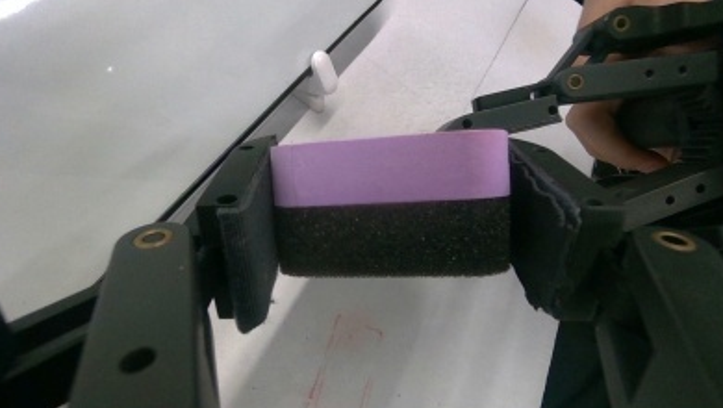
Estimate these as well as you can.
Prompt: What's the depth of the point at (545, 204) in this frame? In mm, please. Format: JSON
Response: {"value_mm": 87}

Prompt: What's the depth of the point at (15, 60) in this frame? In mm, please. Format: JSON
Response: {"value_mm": 161}

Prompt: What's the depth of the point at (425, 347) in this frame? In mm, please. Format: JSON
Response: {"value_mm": 197}

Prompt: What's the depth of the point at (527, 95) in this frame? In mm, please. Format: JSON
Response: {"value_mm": 133}

